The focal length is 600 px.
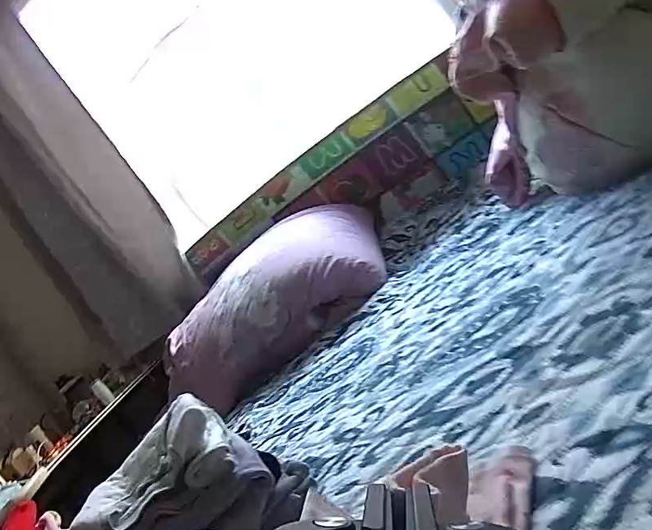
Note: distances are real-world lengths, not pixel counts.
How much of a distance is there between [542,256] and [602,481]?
53.1cm

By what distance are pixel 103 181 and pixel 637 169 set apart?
5.546 feet

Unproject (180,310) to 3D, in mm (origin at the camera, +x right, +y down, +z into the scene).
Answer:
(-498, 145, 2030)

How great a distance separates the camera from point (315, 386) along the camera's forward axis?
1101mm

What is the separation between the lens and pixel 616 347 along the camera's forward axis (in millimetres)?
474

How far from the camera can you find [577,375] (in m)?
0.482

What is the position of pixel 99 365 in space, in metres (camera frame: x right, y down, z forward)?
(-0.858, 0.351, 2.147)

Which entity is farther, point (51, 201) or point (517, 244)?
point (51, 201)

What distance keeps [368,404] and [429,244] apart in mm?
835

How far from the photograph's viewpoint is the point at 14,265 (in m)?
2.150

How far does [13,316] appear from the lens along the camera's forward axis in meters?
2.228

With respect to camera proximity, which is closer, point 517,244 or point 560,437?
point 560,437

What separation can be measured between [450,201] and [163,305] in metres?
1.011

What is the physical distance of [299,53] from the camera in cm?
191.5

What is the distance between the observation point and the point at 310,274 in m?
1.414

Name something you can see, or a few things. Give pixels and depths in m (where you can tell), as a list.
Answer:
- bright window (234, 11)
- lilac pillow (283, 303): 1.414 m

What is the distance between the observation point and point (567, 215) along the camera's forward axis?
0.942 meters
